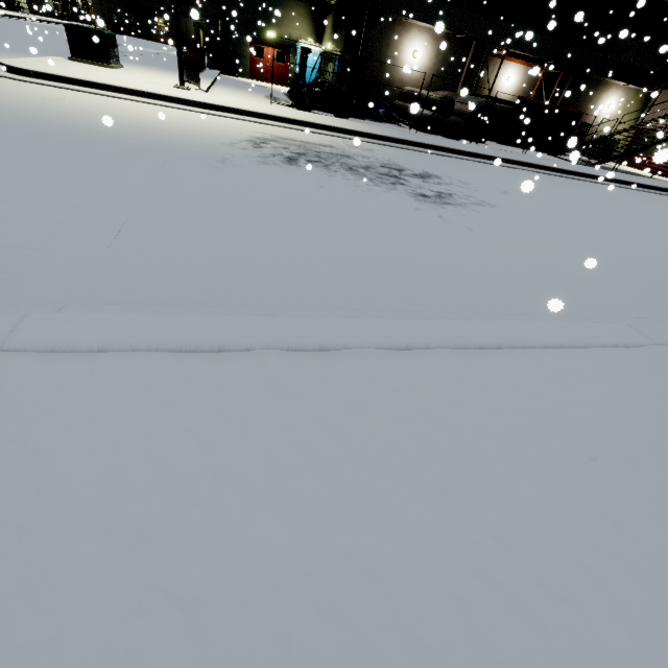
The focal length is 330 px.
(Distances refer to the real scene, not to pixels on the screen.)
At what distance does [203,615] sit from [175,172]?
19.6 feet

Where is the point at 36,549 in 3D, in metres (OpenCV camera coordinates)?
(-1.03, 0.74, 1.15)

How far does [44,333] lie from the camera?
1.86 metres

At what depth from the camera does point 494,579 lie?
134 centimetres

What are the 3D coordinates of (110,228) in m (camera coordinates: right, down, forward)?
(-2.38, -1.13, 3.55)

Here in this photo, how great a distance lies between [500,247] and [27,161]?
7093 mm

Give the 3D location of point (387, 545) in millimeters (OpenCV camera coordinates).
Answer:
(219, 863, 1363)

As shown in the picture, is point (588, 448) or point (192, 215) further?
point (192, 215)

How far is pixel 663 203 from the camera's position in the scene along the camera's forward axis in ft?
45.5

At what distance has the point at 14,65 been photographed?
30.1ft

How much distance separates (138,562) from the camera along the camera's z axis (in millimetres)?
1177

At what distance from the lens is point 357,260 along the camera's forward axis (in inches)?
160

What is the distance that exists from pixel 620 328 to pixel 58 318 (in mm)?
4644

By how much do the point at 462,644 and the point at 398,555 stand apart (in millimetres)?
323

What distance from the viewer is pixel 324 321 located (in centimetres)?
244

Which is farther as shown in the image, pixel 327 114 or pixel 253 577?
pixel 327 114

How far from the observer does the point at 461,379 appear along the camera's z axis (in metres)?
2.28

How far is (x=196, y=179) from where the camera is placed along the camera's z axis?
5.37 meters

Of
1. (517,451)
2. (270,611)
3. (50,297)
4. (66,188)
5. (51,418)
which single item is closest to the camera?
(270,611)

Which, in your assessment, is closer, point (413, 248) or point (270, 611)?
point (270, 611)

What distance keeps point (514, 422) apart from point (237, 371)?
1699 mm

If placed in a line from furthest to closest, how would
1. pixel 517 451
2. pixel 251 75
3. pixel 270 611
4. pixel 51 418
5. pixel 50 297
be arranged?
pixel 251 75
pixel 50 297
pixel 517 451
pixel 51 418
pixel 270 611

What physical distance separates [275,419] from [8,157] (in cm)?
587
